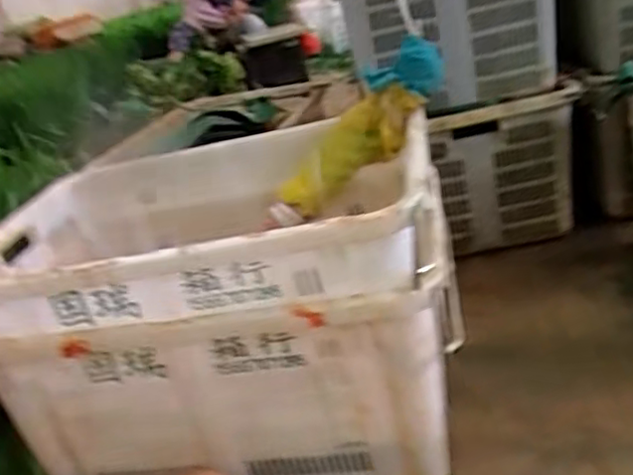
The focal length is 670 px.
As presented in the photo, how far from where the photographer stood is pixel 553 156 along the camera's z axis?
4.255 feet

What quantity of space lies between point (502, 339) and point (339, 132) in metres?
0.463

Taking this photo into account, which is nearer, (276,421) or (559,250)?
(276,421)

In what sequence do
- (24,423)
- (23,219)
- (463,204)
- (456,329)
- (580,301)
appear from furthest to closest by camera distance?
1. (463,204)
2. (580,301)
3. (23,219)
4. (24,423)
5. (456,329)

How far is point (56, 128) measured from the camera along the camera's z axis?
222.2 cm

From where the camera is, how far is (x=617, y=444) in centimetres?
90.4

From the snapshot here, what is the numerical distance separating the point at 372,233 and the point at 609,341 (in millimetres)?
594

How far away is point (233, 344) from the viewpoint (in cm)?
80.2

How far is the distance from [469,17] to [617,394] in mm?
677

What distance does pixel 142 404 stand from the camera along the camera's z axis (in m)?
0.868

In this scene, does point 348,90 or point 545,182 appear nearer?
point 545,182

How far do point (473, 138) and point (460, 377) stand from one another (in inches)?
18.85

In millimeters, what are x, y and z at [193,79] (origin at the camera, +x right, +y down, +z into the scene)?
(-529, -676, 2859)

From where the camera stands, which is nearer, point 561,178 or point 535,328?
point 535,328

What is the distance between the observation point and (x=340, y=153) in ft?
3.318

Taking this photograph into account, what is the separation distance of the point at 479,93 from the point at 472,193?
7.78 inches

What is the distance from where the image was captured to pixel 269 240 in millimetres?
715

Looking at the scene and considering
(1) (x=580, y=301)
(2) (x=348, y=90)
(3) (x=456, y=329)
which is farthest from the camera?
(2) (x=348, y=90)

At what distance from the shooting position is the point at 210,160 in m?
1.109

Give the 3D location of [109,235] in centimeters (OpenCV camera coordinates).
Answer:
(-34.8, -0.4, 112.1)

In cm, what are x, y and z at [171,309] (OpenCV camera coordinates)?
(-17.6, 8.7, 80.9)

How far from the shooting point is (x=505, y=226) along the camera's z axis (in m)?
1.359

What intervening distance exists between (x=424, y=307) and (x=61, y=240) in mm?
655
